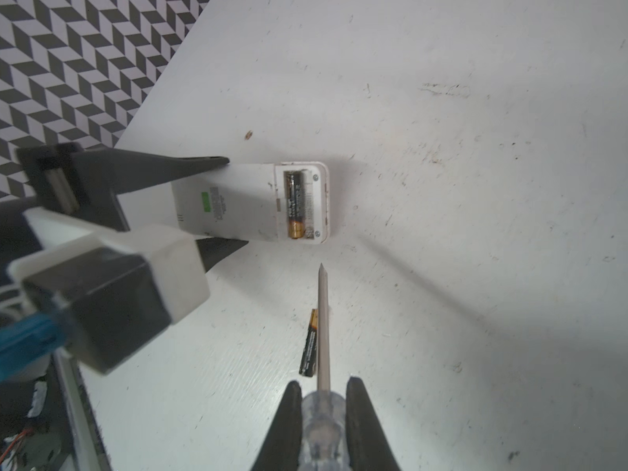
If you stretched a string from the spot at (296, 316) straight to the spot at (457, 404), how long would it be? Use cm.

Roughly 11.2 centimetres in a straight line.

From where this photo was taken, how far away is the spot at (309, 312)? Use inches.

I'd estimate 7.7 inches.

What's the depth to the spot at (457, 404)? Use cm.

Estimated at 13.8 centimetres.

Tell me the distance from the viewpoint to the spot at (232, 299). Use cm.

Estimated at 23.4 centimetres.

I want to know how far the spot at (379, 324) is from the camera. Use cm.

About 17.0 centimetres.

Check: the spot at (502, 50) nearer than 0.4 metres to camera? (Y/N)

Y

